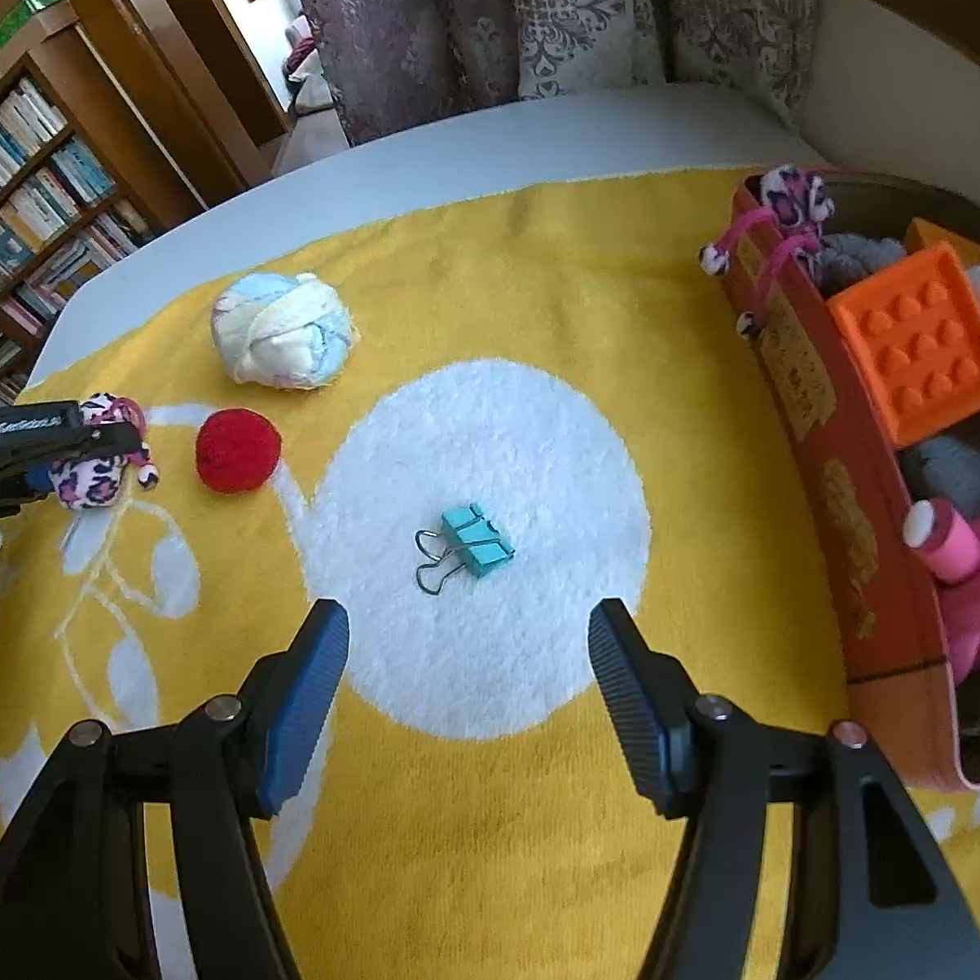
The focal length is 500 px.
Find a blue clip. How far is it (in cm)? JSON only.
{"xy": [469, 535], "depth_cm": 17.6}
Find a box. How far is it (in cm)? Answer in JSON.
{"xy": [885, 594], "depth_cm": 10.5}
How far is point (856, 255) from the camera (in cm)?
15.4
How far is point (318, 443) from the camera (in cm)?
22.4
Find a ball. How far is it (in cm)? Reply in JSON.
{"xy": [279, 329], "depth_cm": 19.9}
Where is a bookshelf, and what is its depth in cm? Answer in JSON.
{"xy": [94, 190], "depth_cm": 89.6}
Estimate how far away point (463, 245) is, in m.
0.262
